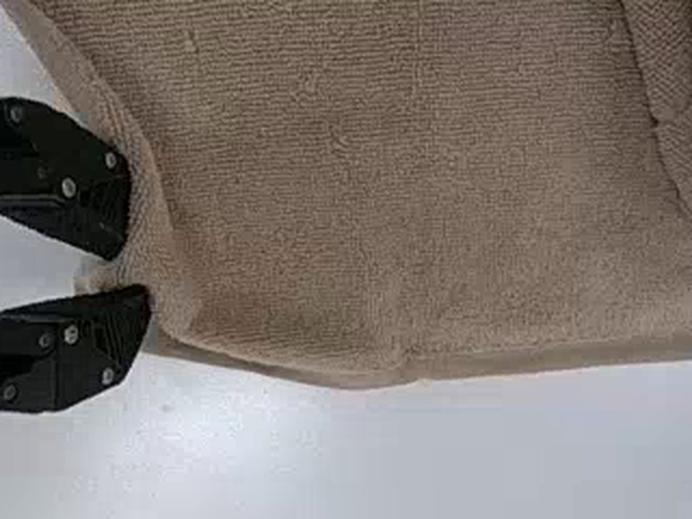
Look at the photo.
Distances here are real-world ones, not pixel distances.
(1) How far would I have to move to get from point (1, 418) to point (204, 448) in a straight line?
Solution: ~93 mm
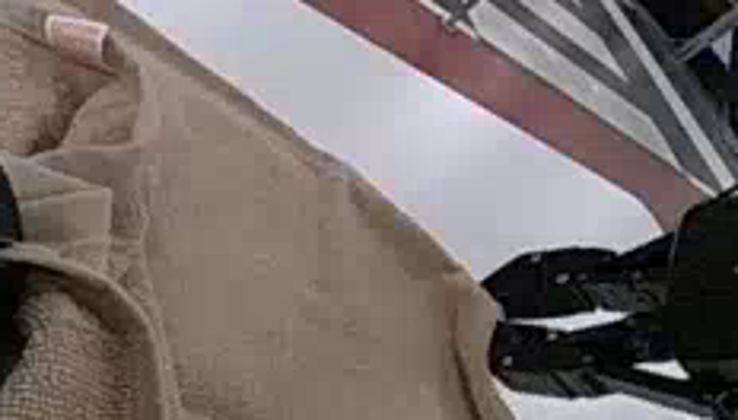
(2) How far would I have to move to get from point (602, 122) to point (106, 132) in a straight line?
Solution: ~4509 mm
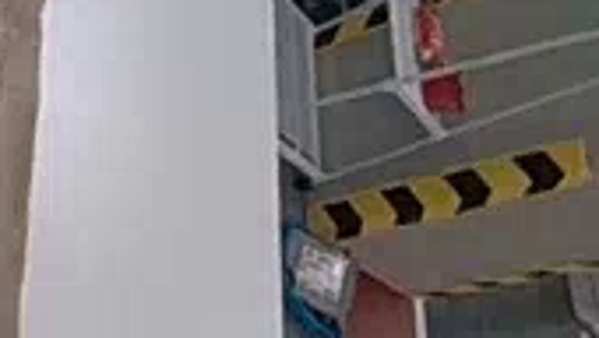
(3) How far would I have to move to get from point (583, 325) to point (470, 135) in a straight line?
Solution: ~4689 mm
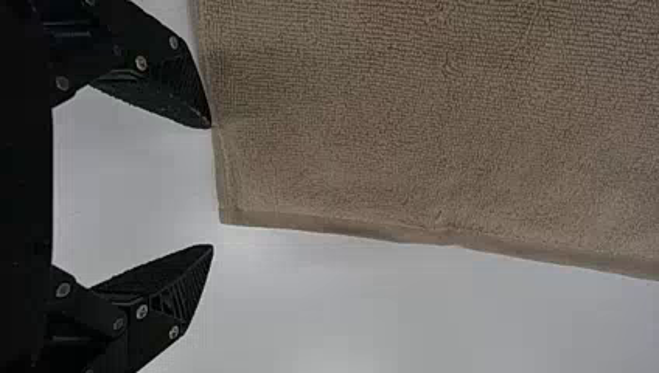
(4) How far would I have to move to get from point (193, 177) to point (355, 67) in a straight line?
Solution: ~128 mm
